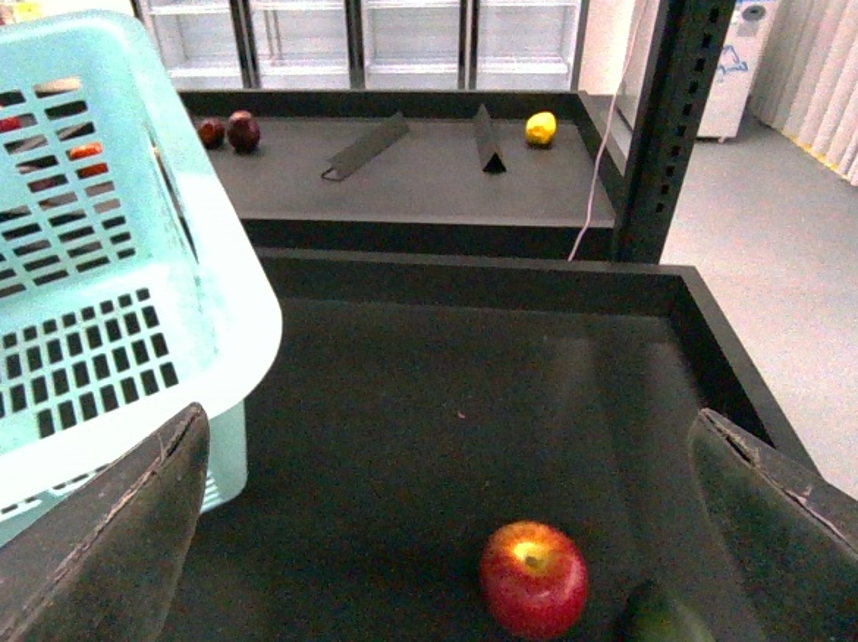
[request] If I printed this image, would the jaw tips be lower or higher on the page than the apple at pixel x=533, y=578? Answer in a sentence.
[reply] In the image, the jaw tips appear higher than the apple at pixel x=533, y=578.
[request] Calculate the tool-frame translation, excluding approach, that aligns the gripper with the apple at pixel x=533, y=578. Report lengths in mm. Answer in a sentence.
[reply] The in-plane displacement from the gripper axis to the apple at pixel x=533, y=578 amounts to 89 millimeters to the right and 324 millimeters down.
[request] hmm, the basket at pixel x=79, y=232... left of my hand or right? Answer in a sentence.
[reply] To line up with the basket at pixel x=79, y=232, the gripper must shift left.
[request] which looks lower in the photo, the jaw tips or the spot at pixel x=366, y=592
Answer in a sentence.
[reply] The spot at pixel x=366, y=592 is lower in the photo.
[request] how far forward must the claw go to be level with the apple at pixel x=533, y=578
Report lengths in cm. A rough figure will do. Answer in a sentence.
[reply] Measured along the approach axis, the fingertips are short of the apple at pixel x=533, y=578 by 19 centimeters.
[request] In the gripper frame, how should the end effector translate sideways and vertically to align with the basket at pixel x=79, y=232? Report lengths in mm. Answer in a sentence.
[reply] In the tool frame, pointing the fingers straight at the basket at pixel x=79, y=232 calls for a shift of 241 millimeters to the left and 100 millimeters down.
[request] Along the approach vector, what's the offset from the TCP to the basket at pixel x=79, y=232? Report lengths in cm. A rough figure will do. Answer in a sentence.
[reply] The along-axis distance from the fingertips to the basket at pixel x=79, y=232 works out to 31 centimeters.
